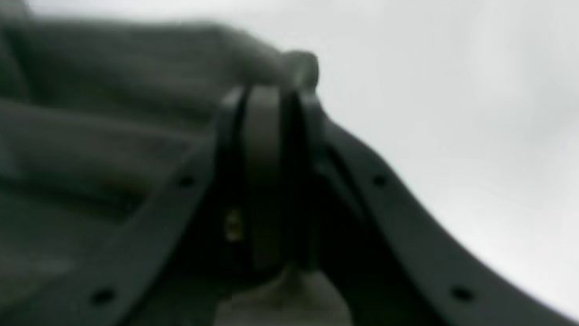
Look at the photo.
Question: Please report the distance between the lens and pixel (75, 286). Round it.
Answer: ~0.06 metres.

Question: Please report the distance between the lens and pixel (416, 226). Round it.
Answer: ~0.07 metres.

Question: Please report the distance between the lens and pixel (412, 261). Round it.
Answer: ~0.06 metres.

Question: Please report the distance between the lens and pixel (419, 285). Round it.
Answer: ~0.06 metres.

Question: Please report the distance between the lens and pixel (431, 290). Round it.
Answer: ~0.06 metres.

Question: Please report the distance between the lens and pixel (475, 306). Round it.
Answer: ~0.06 metres.

